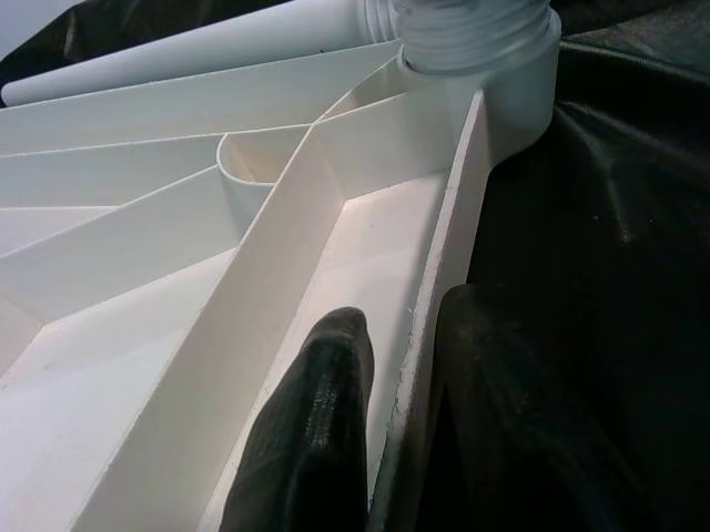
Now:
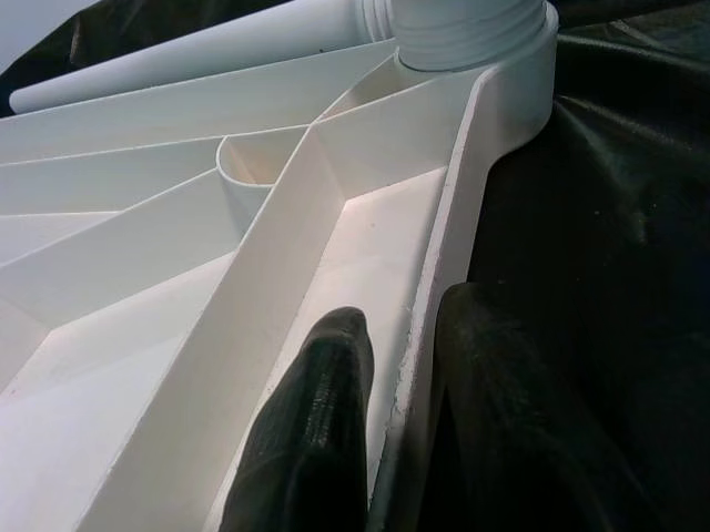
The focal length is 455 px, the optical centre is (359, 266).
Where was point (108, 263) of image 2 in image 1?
[104, 258]
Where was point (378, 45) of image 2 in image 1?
[381, 47]
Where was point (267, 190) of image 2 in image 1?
[268, 189]
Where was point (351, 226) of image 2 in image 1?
[351, 226]
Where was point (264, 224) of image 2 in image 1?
[265, 222]
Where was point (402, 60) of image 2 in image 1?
[407, 61]
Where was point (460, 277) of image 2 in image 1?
[461, 279]
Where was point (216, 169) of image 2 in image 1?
[217, 166]
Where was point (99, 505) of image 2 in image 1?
[96, 502]
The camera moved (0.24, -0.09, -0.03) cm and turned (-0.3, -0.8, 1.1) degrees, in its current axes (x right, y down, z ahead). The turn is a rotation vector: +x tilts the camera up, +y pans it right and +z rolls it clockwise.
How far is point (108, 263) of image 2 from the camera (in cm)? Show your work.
Match in image 1: (104, 258)
Lens distortion: small
Without the rotation = (104, 258) rotated by (0.3, 0.8, -1.1) degrees = (112, 260)
Disparity in x = 112 - 108 = 4 px, too small to triangulate
Depth by eye: about 19.6 cm
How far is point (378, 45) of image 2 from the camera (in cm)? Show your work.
Match in image 1: (381, 47)
Lens distortion: small
Without the rotation = (381, 47) rotated by (0.3, 0.8, -1.1) degrees = (383, 43)
Disparity in x = 383 - 378 = 5 px, too small to triangulate
Depth by eye: about 22.2 cm
